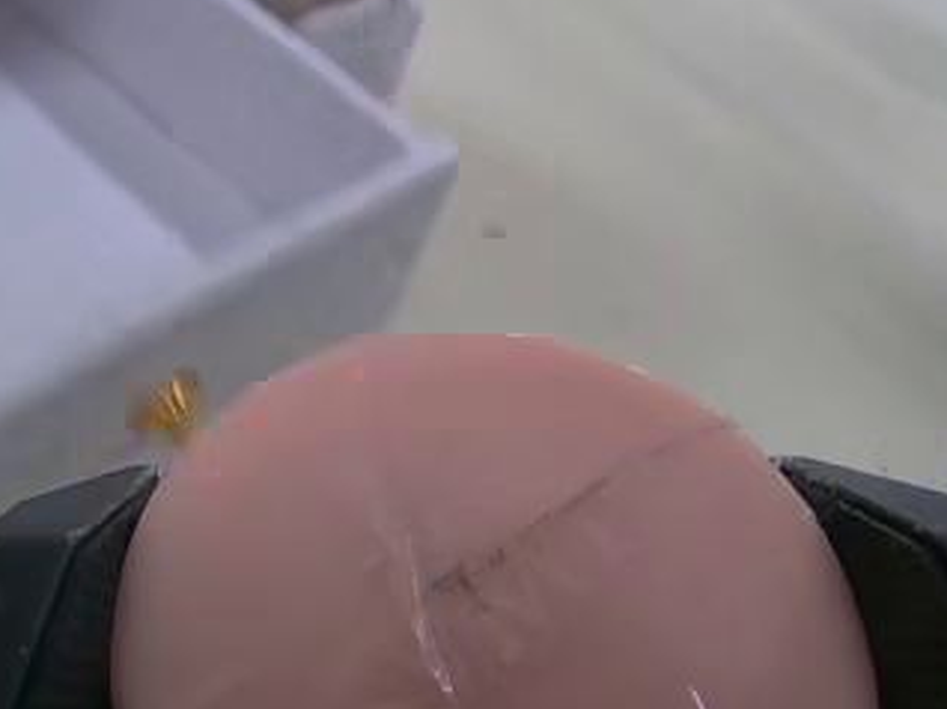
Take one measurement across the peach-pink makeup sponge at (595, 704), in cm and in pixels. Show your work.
Real span: about 4.9 cm
Edges: (117, 704), (874, 704)
Span in the image = 874 - 117 = 757 px
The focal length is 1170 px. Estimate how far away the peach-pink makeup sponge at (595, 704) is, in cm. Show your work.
Depth = focal length * real span / span in the image = 1170 * 4.9 / 757 = 7.6 cm
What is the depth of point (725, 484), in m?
0.082
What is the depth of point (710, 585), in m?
0.076
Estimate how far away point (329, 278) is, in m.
0.210
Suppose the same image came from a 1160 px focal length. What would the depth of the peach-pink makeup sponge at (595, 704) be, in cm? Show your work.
Depth = focal length * real span / span in the image = 1160 * 4.9 / 757 = 7.5 cm
